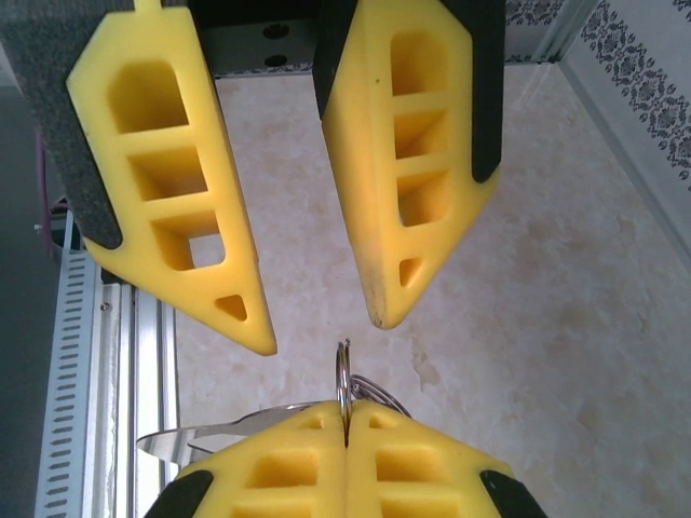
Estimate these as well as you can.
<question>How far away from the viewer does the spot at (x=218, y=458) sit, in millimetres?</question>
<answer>Estimated at 68 mm.</answer>
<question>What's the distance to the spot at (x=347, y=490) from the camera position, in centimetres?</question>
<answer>The camera is 6.0 cm from the spot at (x=347, y=490).</answer>
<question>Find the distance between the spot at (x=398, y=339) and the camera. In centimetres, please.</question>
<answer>51.2 cm, roughly.</answer>
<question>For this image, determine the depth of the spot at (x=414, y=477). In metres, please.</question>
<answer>0.073 m.</answer>
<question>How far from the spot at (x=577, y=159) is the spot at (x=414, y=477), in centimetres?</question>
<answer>roughly 74.7 cm</answer>
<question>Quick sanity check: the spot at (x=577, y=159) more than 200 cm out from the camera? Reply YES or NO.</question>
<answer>NO</answer>
